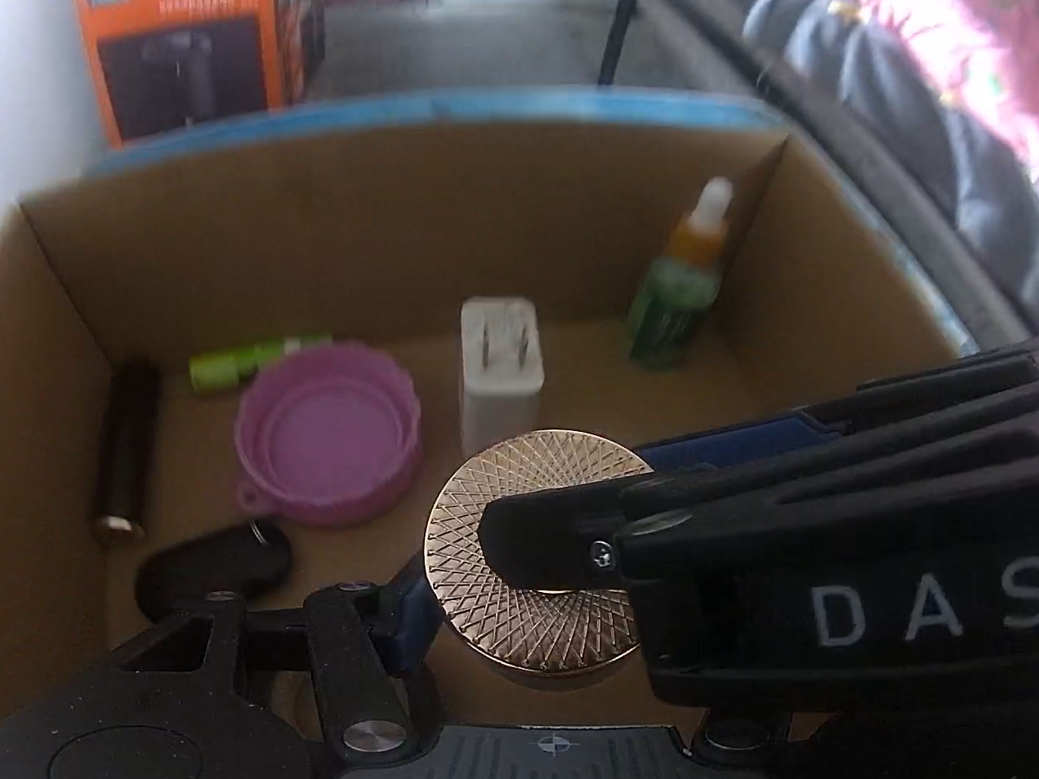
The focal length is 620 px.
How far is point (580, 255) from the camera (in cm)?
25.9
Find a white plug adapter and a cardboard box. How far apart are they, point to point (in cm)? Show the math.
White plug adapter: at (502, 372), depth ≈ 21.8 cm
Cardboard box: at (198, 29), depth ≈ 80.1 cm
Offset in the image plane ≈ 92.5 cm
Depth offset = 80.1 - 21.8 = 58.3 cm
Distance = √(offset in the image plane² + depth offset²) = √(92.5² + 58.3²) = 109.3 cm
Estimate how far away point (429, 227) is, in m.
0.225
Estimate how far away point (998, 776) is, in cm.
4.4
